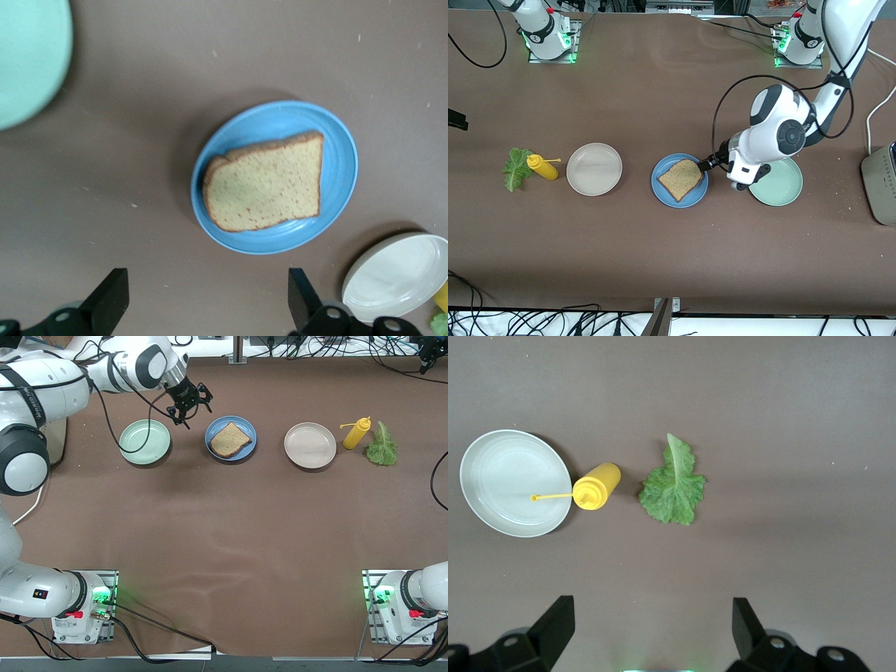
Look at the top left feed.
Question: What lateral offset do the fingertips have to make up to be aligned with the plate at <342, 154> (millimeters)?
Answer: 147 mm to the right or so.

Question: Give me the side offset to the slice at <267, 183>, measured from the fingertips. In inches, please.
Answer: About 2.2 in to the right, I think.

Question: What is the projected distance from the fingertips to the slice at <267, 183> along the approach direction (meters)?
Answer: Roughly 0.149 m ahead of the tips.

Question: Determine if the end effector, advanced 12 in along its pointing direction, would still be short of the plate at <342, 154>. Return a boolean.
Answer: false

